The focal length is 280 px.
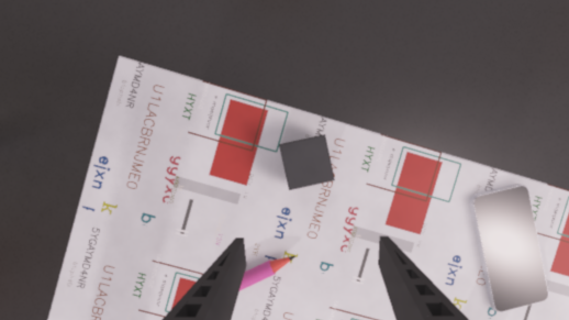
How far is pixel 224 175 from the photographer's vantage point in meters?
0.344

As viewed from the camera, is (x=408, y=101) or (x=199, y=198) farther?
(x=408, y=101)

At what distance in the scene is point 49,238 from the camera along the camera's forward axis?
1250 millimetres

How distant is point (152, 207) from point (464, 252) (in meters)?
0.390

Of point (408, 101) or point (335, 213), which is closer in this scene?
point (335, 213)

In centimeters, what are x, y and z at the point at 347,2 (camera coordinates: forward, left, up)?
(116.6, -27.2, 66.5)

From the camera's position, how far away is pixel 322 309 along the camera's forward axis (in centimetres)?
34.8

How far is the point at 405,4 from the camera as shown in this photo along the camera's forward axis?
1.159 m

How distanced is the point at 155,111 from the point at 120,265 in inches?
7.48

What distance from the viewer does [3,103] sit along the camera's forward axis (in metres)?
1.229

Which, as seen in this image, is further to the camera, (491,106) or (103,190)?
(491,106)

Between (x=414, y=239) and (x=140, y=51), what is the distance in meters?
1.272

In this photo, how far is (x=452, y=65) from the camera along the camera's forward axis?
116.4 cm

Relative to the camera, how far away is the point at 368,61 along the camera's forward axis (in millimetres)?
1175

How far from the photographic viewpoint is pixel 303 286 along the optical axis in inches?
13.67

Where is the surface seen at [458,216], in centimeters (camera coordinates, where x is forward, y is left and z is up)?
(33.7, -22.0, -7.1)

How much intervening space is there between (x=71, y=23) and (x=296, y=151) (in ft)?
4.529
